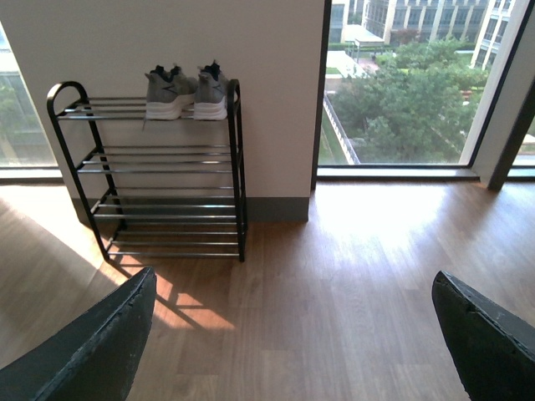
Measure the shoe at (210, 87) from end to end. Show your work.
True size ≈ 14.5 cm
Endpoints: (209, 120), (212, 62)
Size in the image = √((212 - 209)² + (120 - 62)²) = 58 px
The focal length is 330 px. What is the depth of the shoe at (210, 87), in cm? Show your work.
Depth = focal length × true size / size in the image = 330 × 14.5 / 58 = 82.5 cm
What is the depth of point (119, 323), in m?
0.077
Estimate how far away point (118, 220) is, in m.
1.311
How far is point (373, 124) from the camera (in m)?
1.526
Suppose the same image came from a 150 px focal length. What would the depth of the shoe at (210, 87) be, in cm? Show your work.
Depth = focal length × true size / size in the image = 150 × 14.5 / 58 = 37.5 cm
